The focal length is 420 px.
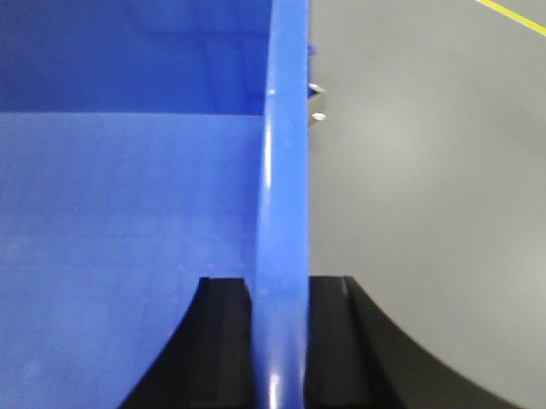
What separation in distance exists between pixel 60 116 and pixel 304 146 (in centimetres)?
27.1

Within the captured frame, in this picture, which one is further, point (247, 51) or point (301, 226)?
point (247, 51)

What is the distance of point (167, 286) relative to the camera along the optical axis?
27.7cm

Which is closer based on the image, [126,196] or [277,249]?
[277,249]

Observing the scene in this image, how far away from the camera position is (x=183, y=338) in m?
0.091

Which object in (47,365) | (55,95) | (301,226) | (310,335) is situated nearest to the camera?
(310,335)

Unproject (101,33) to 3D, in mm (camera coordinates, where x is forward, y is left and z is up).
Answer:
(271, 109, 100)

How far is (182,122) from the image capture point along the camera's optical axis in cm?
33.7

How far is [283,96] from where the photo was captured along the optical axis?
162mm

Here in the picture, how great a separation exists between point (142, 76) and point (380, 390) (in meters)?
0.282

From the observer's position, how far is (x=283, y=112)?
157mm

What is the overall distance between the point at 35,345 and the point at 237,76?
0.718 ft

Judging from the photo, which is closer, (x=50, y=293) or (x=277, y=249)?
(x=277, y=249)

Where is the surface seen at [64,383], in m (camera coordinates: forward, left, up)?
(0.252, 0.123, -0.114)

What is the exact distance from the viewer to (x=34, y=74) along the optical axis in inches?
12.07

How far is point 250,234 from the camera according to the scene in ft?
0.968

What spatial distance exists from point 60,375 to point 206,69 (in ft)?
0.707

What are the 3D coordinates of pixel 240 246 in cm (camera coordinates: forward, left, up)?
(28.9, 2.2, -3.9)

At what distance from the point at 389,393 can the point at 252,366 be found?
3.3 centimetres

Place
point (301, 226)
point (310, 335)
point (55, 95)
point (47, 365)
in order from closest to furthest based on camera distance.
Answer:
point (310, 335) < point (301, 226) < point (47, 365) < point (55, 95)

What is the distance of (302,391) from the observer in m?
0.092

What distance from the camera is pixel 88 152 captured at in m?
0.327
